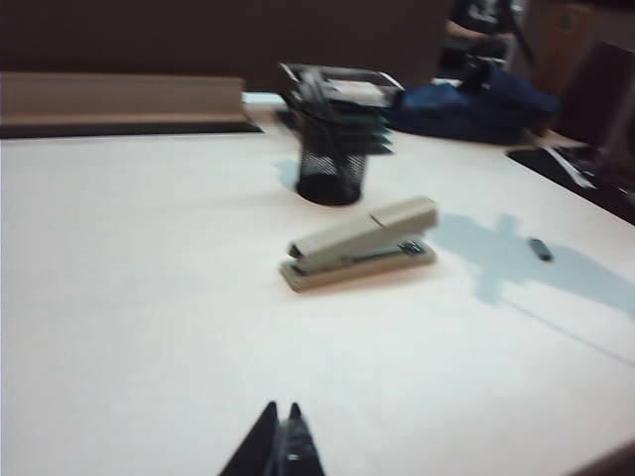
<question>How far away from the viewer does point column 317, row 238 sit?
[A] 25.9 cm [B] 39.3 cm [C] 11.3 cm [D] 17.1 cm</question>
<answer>B</answer>
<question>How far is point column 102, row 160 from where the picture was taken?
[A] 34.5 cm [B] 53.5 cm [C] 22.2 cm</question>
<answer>B</answer>
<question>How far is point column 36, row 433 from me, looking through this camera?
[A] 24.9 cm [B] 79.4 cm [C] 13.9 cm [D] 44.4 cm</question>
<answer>A</answer>
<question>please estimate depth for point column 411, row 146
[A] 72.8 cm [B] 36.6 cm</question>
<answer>A</answer>
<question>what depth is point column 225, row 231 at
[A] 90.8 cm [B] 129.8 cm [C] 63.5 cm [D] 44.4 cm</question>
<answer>D</answer>
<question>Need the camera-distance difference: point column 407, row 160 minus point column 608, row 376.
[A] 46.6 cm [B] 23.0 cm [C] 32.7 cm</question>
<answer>C</answer>
